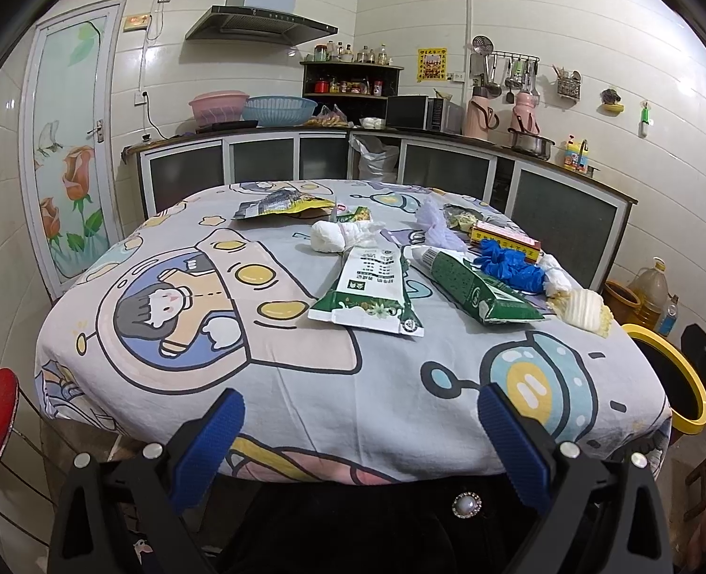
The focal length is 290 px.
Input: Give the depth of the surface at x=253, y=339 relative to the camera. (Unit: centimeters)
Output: That's 22.1 cm.
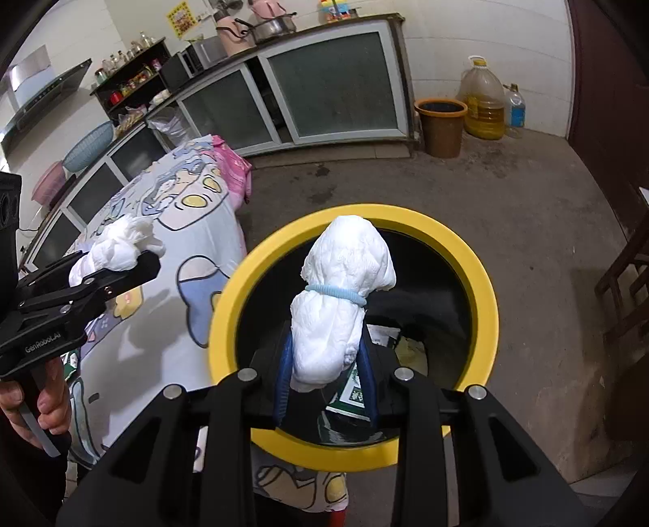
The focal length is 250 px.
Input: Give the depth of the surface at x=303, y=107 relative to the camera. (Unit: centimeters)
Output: That's 107.8 cm.
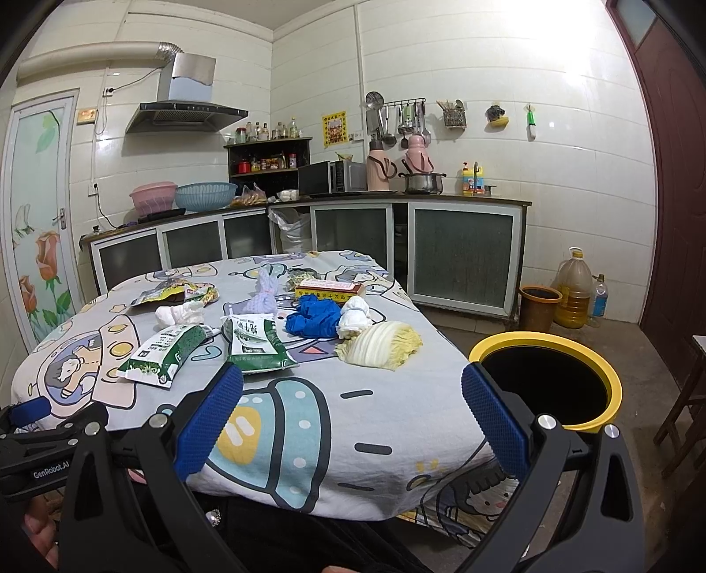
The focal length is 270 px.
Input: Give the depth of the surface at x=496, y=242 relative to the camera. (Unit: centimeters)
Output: That's 123.6 cm.
